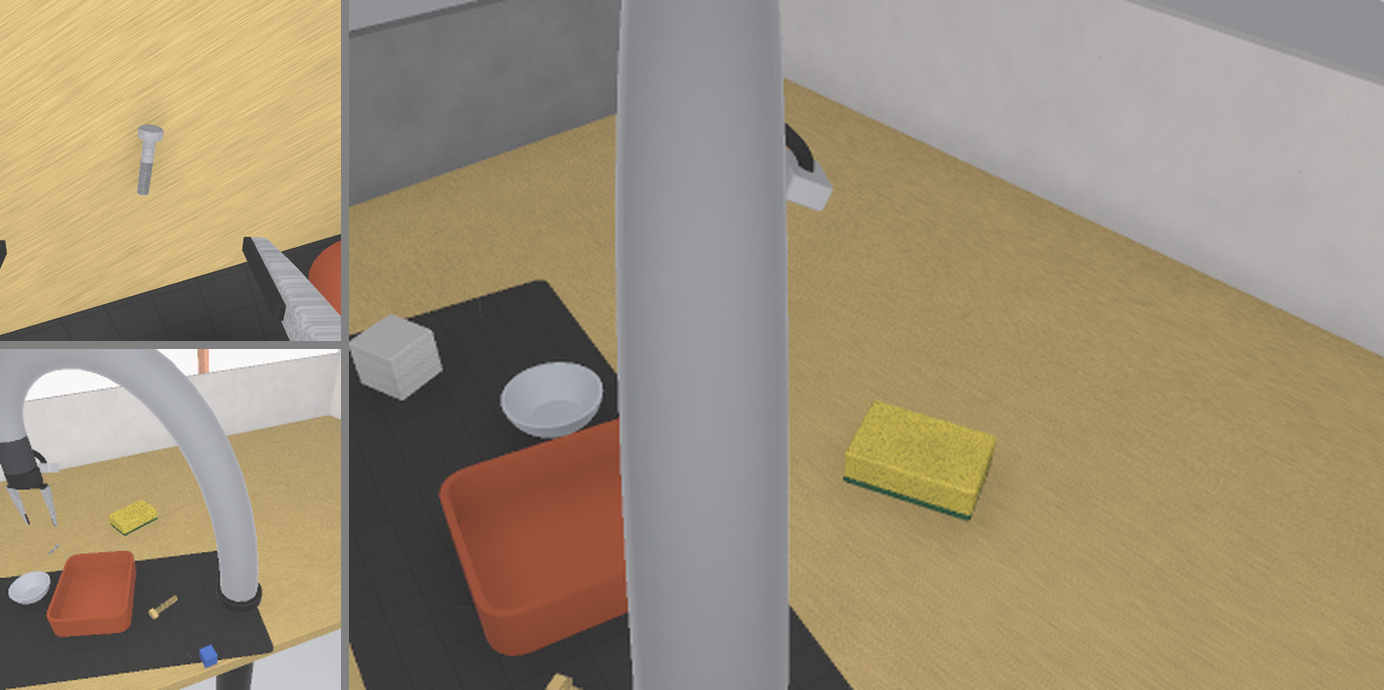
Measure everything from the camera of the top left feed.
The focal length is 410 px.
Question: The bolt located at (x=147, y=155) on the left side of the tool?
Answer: no

